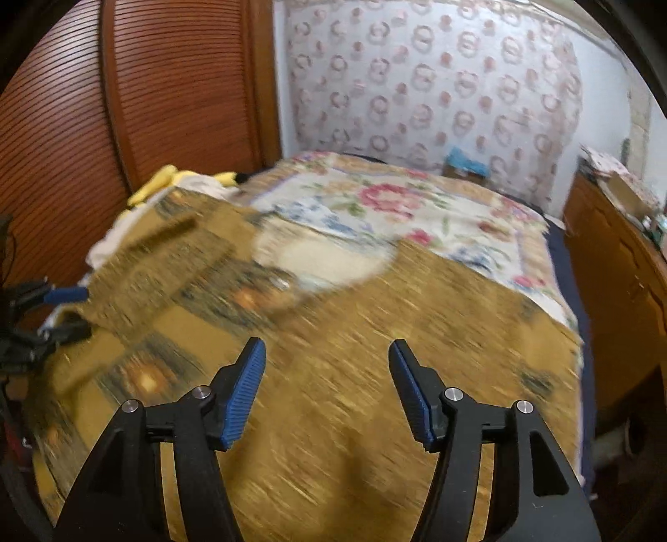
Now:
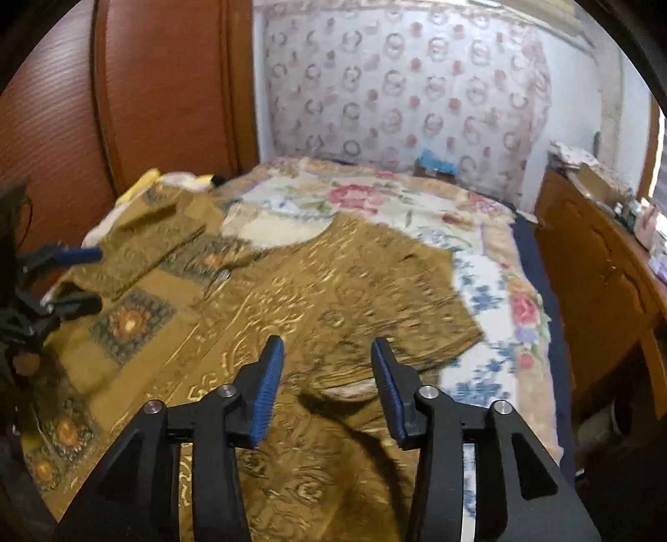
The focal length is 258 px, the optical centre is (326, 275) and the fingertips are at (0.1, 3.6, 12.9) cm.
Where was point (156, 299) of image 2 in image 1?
[181, 352]
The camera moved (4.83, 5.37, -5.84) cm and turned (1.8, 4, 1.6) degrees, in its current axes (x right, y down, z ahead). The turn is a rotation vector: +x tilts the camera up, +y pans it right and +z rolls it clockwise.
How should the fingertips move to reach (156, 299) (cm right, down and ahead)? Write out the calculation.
In image 1: (181, 352)
Lens distortion: too large to triangulate
Depth by eye ≈ 24.8 cm
Right of the camera ≈ -19.4 cm
Down from the camera ≈ 2.7 cm
Offset = (right, down, depth) - fingertips = (-19.4, 2.7, 24.8) - (0.1, 3.6, 12.9) = (-19.5, -0.9, 11.9) cm
Between the fingers? no
